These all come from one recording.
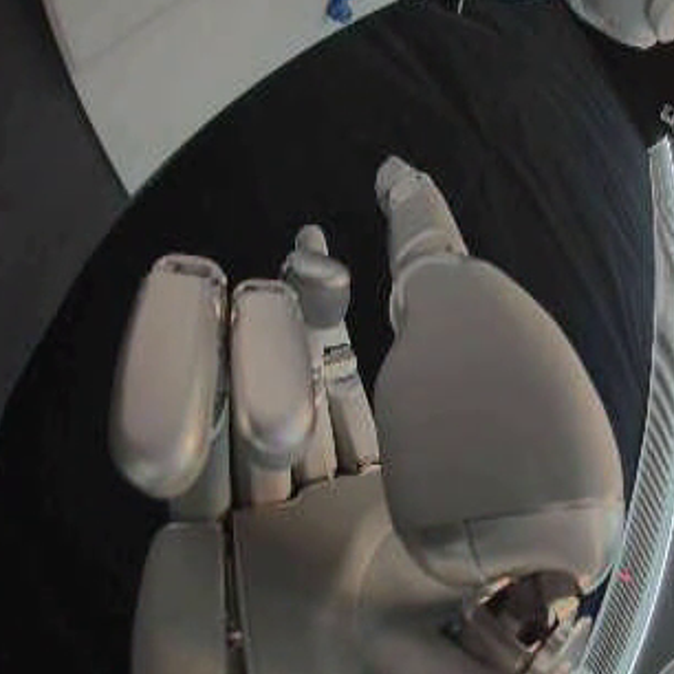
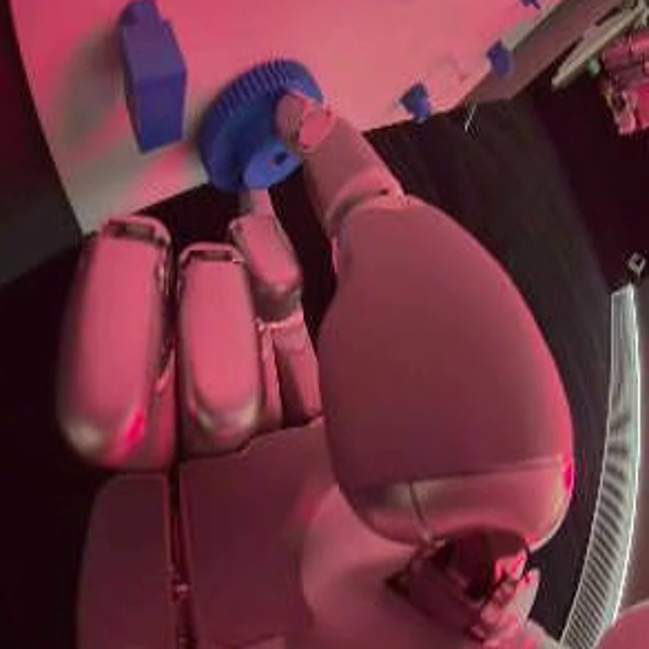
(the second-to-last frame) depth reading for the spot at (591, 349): 85.1 centimeters
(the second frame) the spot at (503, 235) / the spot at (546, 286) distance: 40.3 centimeters
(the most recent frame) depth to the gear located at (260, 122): 10.4 centimeters
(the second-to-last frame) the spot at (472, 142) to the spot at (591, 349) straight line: 77.4 centimeters
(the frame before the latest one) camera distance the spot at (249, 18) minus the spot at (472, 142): -60.6 centimeters
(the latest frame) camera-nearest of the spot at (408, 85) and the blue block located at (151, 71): the blue block located at (151, 71)
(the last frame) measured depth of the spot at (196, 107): 9.5 centimeters
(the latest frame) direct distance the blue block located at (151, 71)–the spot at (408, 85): 19.8 centimeters
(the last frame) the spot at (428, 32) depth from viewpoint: 12.9 centimeters
